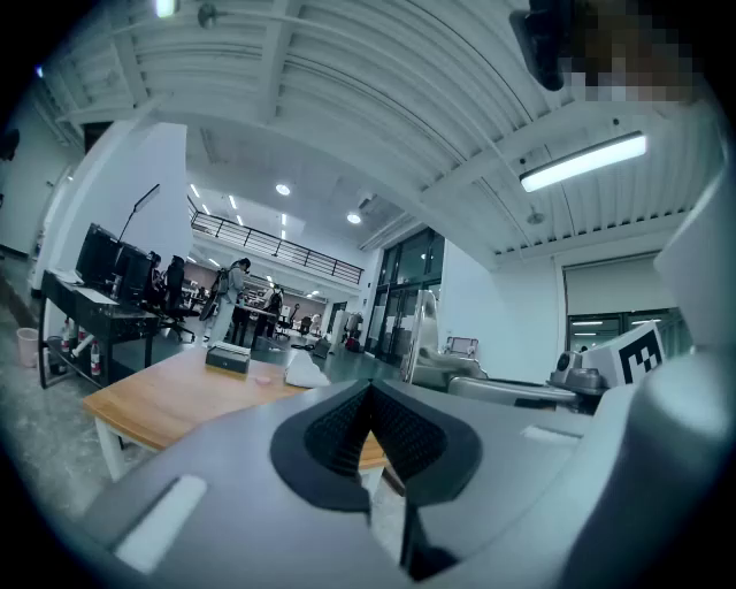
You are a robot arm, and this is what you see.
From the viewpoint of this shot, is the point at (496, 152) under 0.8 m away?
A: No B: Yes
A
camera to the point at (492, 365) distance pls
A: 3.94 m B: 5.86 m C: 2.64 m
C
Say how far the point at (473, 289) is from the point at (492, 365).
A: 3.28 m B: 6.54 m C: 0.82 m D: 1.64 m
D
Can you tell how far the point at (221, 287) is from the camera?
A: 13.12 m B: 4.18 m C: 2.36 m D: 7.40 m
C
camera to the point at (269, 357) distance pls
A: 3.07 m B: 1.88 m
A
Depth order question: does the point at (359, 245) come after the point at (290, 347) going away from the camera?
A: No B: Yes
B
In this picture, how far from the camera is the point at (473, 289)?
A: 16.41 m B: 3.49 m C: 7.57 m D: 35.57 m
B
